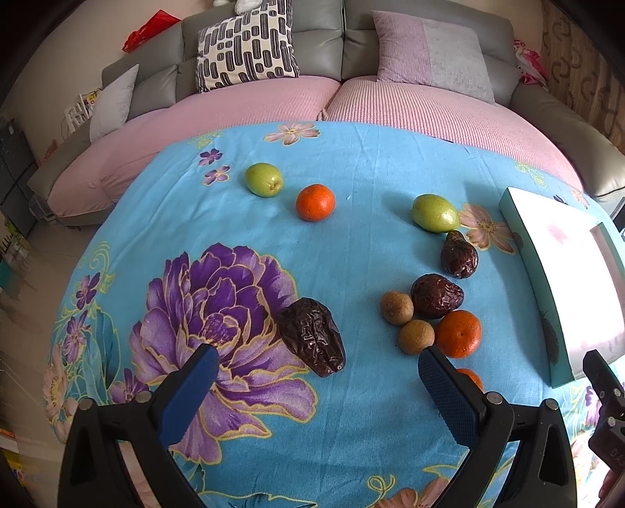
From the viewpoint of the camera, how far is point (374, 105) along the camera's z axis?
0.415 m

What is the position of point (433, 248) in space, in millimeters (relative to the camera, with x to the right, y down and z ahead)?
(111, -26, 209)

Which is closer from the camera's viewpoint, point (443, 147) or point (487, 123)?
point (443, 147)

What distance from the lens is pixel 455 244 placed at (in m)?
0.181

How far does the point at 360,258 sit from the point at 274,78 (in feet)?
2.562

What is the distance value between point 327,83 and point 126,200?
2.420ft

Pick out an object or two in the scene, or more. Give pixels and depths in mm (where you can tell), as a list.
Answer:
- floor [23, 273]
- orange [458, 334]: 143 mm
- wrinkled dark date [311, 337]: 148 mm

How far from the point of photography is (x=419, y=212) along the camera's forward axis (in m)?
0.209

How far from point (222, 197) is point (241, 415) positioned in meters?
0.238

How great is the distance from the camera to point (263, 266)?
0.678ft

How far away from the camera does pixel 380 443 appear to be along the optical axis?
0.417 feet

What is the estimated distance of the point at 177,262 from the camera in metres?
0.214

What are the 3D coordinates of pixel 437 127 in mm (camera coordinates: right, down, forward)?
(237, -291, 362)

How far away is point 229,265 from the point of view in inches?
8.21

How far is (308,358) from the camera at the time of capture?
5.79 inches

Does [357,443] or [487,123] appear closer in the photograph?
[357,443]

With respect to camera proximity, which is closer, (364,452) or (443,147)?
(364,452)

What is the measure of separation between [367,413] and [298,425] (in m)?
0.048
